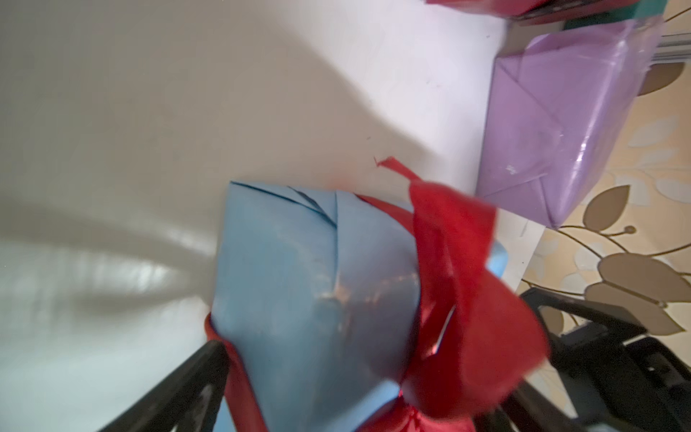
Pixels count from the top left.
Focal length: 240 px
Prompt: are the fingers sitting to the left of the lilac gift box @ (565, 87)?
A. No
B. Yes
Response: B

Prompt: Horizontally, does moving the gripper right lead away from the red bow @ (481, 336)?
A. No
B. Yes
Response: A

Prompt: Taking the lilac gift box @ (565, 87) as the reference, is the red bow closer or farther from the camera's point of view?
A. farther
B. closer
Response: B

